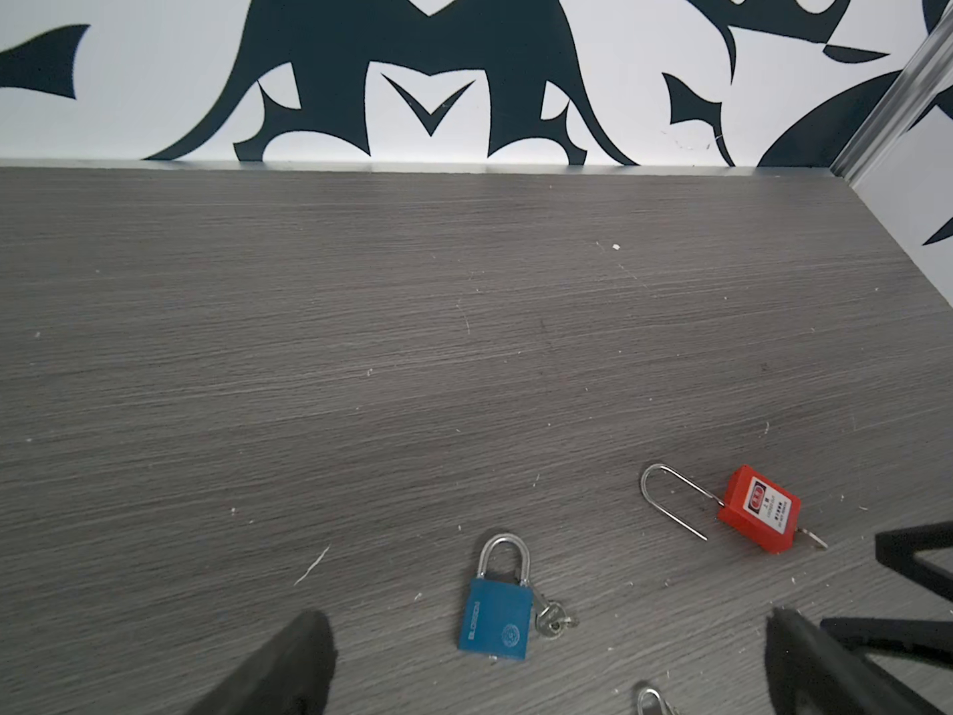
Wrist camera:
Reading across the image the way English is read, which one comes earlier, the red padlock at (756, 508) or the blue padlock at (498, 608)?
the blue padlock
Sweeping your eyes across the image from left to right, which do you reach first, the red padlock at (756, 508) or the blue padlock at (498, 608)?
the blue padlock
